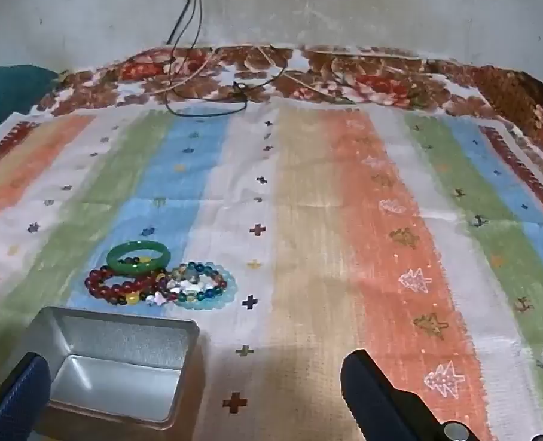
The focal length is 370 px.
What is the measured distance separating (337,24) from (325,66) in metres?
0.172

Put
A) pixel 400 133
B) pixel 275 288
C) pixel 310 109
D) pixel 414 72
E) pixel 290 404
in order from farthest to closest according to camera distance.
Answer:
1. pixel 414 72
2. pixel 310 109
3. pixel 400 133
4. pixel 275 288
5. pixel 290 404

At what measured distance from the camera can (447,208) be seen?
51.3 centimetres

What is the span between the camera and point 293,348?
1.035ft

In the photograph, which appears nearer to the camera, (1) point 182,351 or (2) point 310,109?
(1) point 182,351

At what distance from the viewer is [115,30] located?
989 mm

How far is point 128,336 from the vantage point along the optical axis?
275mm

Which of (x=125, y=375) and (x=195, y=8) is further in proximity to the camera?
(x=195, y=8)

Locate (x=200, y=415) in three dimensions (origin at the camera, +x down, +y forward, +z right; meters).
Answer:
(0.152, 0.254, -0.051)

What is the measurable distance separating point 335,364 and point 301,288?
0.316ft

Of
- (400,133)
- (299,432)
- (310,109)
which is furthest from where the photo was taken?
(310,109)

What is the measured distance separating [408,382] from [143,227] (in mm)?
366

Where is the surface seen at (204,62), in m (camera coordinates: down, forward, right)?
(-0.470, 1.005, -0.178)

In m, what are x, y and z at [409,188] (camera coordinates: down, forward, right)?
(-0.053, 0.550, 0.218)

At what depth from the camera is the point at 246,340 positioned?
0.323 meters

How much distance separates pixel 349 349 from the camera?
0.317 metres

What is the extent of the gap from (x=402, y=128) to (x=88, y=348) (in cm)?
70.7

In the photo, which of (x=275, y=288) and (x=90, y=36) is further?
(x=90, y=36)

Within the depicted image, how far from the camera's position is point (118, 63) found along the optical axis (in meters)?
1.029

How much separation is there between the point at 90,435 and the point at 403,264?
0.367 meters

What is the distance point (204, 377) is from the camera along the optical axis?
0.916ft

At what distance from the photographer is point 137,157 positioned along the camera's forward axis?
624mm

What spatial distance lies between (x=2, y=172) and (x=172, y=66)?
0.599m
